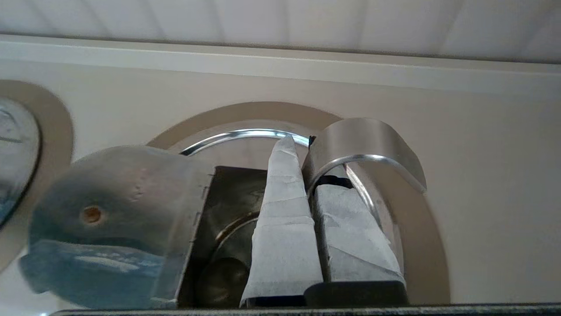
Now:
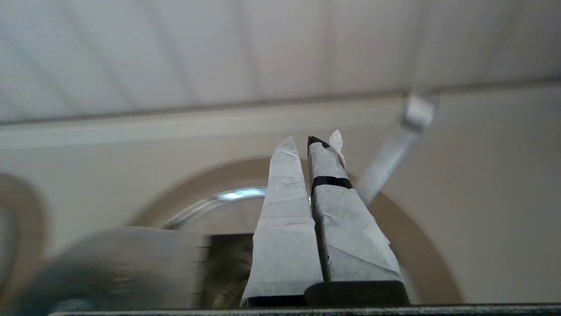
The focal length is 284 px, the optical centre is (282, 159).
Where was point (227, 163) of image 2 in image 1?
[244, 103]
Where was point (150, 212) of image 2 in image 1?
[166, 138]
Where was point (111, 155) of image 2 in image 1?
[133, 80]
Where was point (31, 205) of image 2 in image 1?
[57, 117]
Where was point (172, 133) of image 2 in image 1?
[194, 67]
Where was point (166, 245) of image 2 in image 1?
[179, 168]
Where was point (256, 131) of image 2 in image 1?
[276, 76]
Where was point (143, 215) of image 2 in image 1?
[159, 140]
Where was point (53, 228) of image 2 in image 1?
[76, 140]
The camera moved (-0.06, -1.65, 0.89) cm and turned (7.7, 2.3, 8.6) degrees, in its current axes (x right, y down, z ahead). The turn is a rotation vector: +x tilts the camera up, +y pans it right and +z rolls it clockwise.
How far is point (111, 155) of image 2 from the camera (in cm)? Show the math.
In image 1: (133, 80)
Lens distortion: small
Corrected for the turn = (133, 80) rotated by (-7.7, -2.3, -8.6) degrees = (114, 142)
Parallax in y = 142 - 155 = -13 px
Pixels from centre = 142 - 159 = -17 px
Depth = (focal length · move down - pixels from centre · move ahead) / parallax = (284 · (-1.65) - (-17) · 0.89) / (-13) = (-468.6 - (-15.13)) / (-13) = -453.47 / (-13) = 34.9 cm
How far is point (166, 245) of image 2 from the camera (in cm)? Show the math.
In image 1: (179, 168)
Lens distortion: small
Corrected for the turn = (179, 168) rotated by (-7.7, -2.3, -8.6) degrees = (170, 224)
Parallax in y = 224 - 245 = -21 px
Pixels from centre = 224 - 159 = 65 px
Depth = (focal length · move down - pixels from centre · move ahead) / parallax = (284 · (-1.65) - 65 · 0.89) / (-21) = (-468.6 - 57.85) / (-21) = -526.45 / (-21) = 25.1 cm
